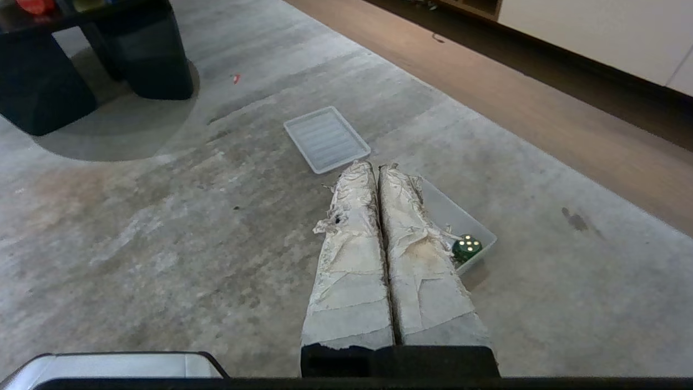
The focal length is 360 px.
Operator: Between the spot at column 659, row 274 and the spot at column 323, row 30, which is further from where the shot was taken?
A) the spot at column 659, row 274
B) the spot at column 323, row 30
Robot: B)
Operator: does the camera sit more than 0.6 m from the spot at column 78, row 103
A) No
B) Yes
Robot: B)
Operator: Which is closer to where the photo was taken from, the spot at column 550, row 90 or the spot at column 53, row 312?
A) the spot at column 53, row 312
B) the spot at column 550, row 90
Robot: A)
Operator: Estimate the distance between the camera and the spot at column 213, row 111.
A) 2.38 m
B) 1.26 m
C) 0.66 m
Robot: B)
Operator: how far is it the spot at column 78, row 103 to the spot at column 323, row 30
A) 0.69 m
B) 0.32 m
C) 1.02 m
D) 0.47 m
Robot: C)
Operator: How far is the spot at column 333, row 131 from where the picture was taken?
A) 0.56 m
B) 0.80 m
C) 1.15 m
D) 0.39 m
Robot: C)
